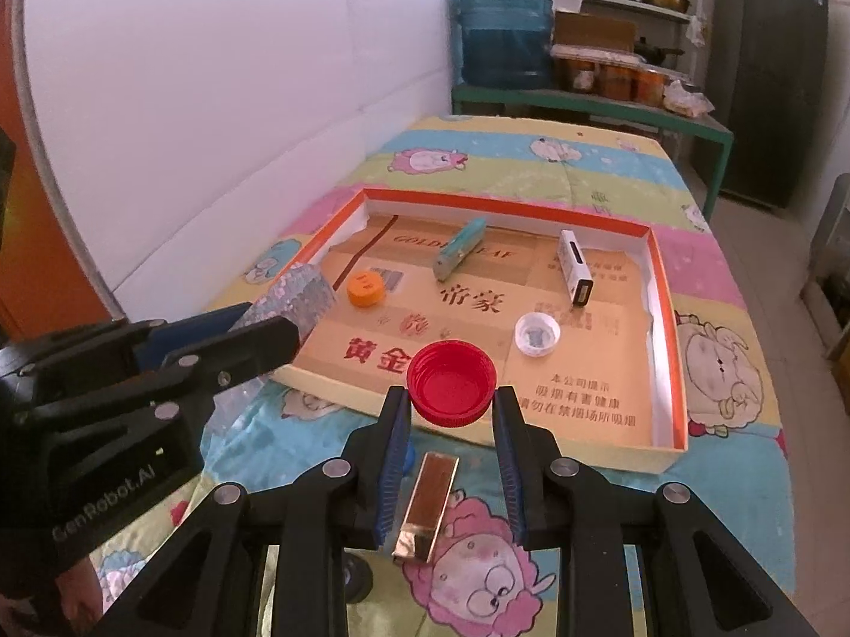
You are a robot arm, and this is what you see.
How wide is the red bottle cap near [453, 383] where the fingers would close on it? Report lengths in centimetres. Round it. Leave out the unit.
3
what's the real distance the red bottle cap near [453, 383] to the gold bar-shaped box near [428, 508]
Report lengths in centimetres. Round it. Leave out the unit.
8
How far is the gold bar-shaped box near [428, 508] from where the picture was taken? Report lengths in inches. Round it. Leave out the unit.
6
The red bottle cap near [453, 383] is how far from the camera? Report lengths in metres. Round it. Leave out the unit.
0.13
